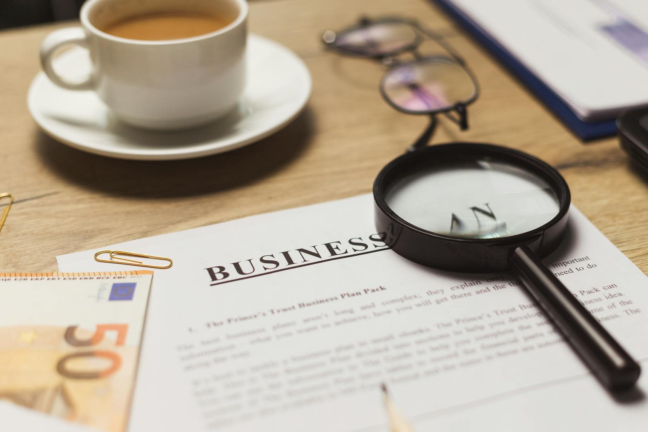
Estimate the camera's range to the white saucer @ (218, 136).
43.9 cm.
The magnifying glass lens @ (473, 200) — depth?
38.4 cm.
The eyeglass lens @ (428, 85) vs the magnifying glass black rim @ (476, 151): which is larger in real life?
The magnifying glass black rim.
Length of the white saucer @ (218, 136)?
13.3 cm.
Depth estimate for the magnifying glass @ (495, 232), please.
36.8 cm.
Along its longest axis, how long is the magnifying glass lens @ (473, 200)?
7.3 cm.
